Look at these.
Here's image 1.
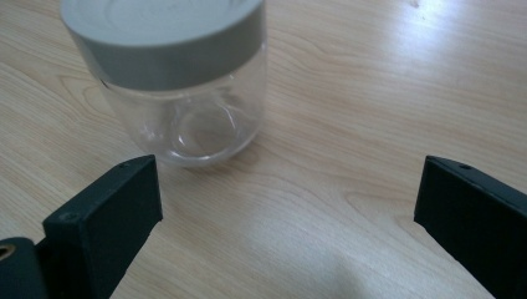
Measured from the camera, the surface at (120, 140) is 0.172m away.
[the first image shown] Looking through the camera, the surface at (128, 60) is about 0.087m away.
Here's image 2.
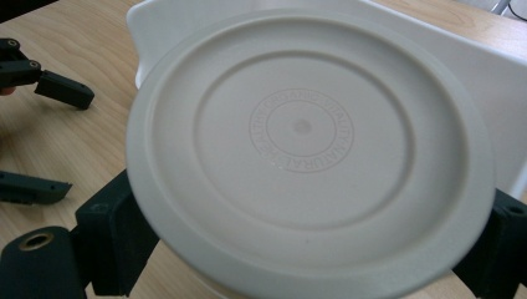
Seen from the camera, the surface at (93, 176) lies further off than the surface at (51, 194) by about 0.031m.
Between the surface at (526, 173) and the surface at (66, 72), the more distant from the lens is the surface at (66, 72).
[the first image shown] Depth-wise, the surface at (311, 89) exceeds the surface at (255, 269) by 0.071m.
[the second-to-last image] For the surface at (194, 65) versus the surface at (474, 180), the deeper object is the surface at (194, 65).
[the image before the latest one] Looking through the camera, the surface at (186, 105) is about 0.187m away.
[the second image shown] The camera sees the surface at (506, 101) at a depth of 0.159m.
